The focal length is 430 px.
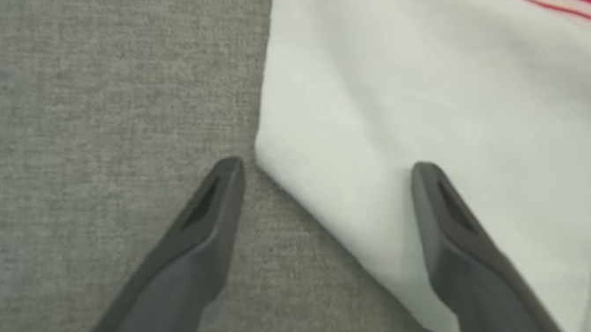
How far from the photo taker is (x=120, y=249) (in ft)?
0.309

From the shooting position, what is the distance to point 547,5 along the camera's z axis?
109mm

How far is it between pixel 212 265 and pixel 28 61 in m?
0.065

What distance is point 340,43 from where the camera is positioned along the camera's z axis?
0.110 m

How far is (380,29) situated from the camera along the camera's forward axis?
0.109 meters

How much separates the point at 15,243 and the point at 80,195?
1.6 centimetres

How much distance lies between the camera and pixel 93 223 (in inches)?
3.70

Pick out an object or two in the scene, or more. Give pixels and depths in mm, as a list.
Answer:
- white sleeve (520, 201): 107 mm

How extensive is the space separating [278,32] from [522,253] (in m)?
0.083

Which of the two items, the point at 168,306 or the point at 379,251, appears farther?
the point at 379,251

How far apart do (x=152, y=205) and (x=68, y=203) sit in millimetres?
18

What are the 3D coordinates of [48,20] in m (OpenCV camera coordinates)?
(-0.059, -0.035, 0.101)

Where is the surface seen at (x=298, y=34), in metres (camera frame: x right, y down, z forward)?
(0.001, -0.035, 0.112)

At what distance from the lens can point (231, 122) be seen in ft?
0.338

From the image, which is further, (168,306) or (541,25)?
(541,25)

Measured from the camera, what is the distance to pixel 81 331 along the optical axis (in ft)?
0.298

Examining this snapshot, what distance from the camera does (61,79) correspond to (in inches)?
3.89
